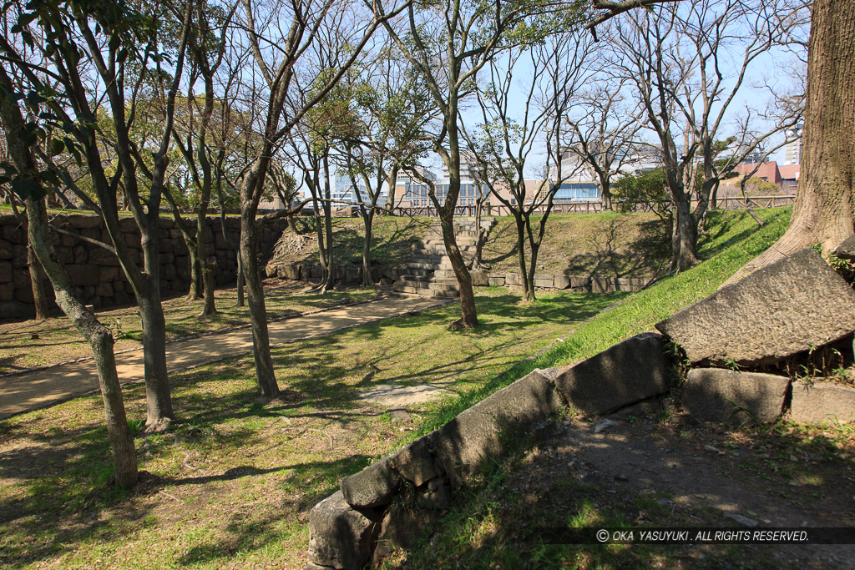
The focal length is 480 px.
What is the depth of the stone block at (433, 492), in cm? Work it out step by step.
Edge pixels: (416, 495), (452, 495)
Real size ≈ 22.0 cm
Size in pixels = 452 - 416 = 36 px
Depth = focal length × real size / size in pixels = 480 × 22.0 / 36 = 293.3 cm
